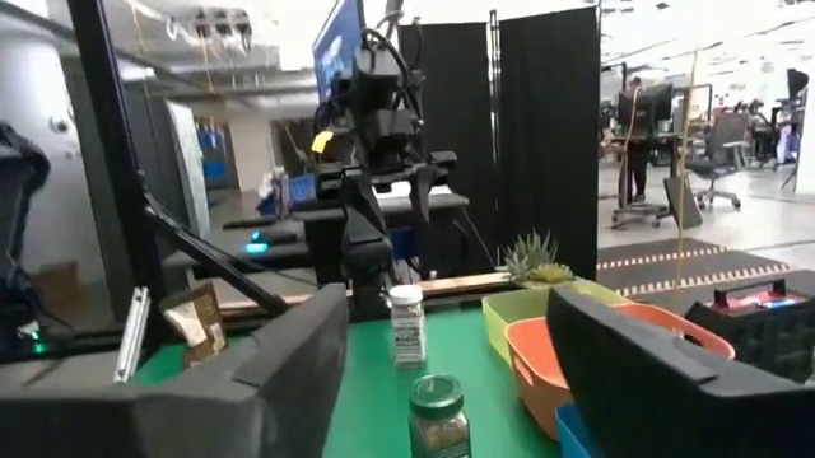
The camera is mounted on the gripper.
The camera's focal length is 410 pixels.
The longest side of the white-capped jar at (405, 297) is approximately 4.6 inches.
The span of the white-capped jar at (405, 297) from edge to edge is 1.7 inches.
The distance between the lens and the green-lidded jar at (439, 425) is 12.7 inches.
